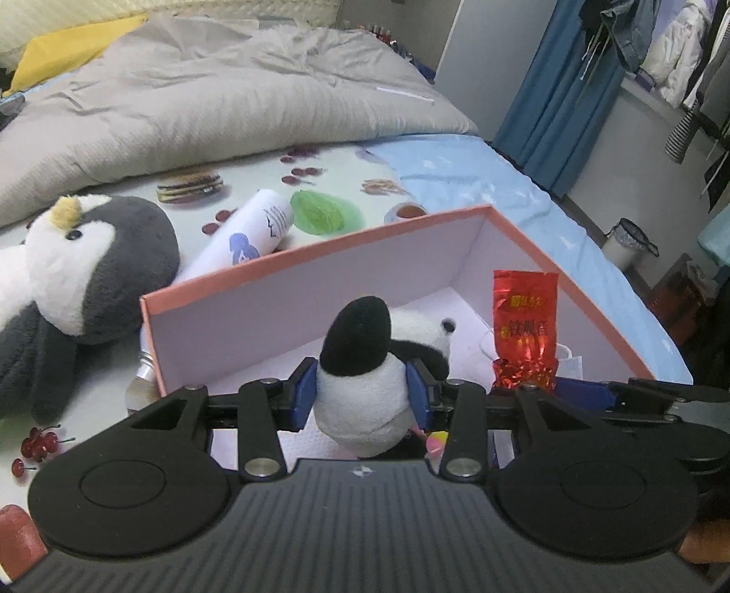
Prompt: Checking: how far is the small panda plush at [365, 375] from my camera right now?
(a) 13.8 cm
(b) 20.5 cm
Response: (a)

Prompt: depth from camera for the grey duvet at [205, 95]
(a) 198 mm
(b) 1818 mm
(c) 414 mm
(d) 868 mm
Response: (c)

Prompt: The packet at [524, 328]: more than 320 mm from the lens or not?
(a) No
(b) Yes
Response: (a)

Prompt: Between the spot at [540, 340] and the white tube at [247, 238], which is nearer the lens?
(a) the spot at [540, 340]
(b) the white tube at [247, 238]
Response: (a)

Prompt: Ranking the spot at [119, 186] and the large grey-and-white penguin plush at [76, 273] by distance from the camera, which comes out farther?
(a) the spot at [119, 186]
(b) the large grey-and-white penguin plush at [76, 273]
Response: (a)

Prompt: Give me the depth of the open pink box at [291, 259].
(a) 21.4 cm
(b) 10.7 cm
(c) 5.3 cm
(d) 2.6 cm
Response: (a)

